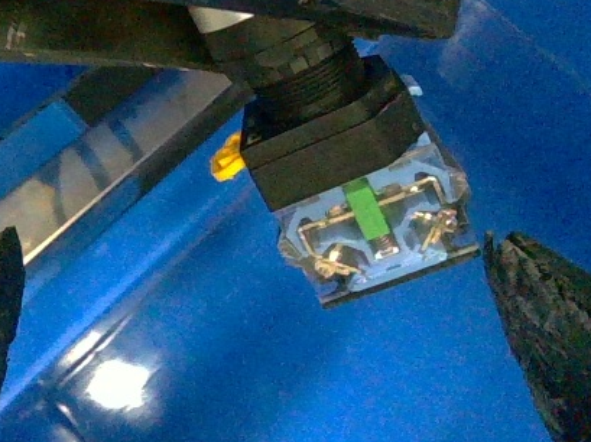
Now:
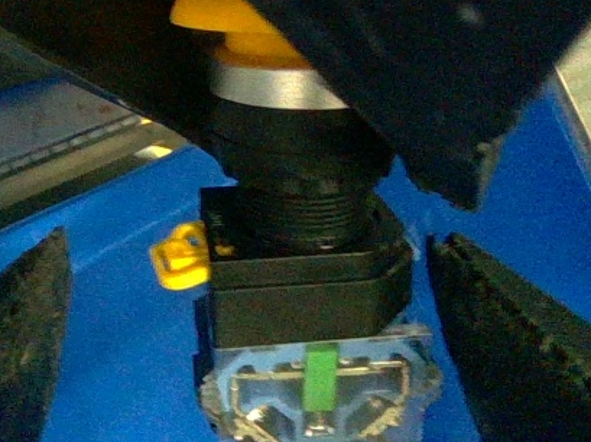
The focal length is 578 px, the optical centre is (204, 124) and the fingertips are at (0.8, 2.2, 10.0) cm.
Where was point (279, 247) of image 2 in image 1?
[290, 123]
